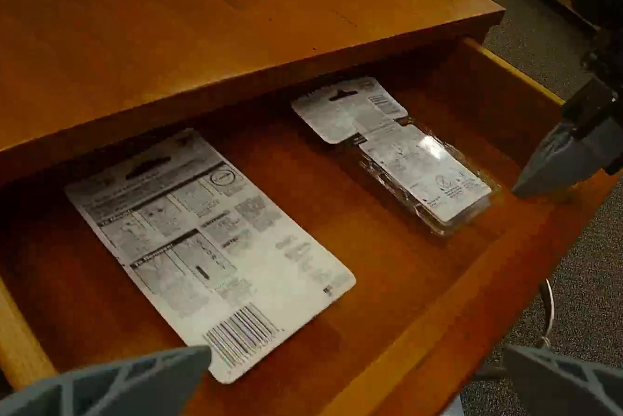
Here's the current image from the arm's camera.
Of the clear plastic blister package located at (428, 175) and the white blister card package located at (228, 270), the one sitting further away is the clear plastic blister package.
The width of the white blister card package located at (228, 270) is 0.098 m.
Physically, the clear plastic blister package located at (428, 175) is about 0.172 m in length.
